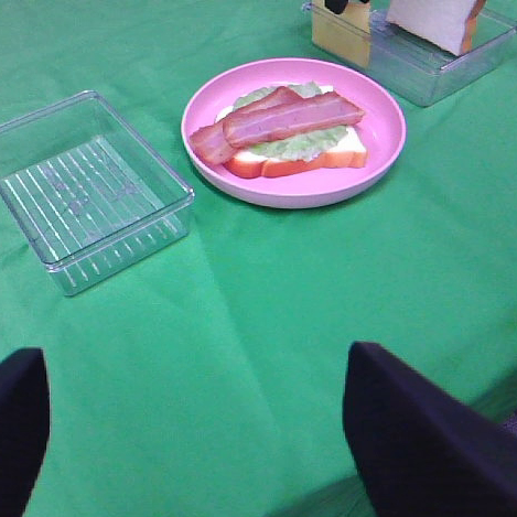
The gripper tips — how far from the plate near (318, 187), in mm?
403
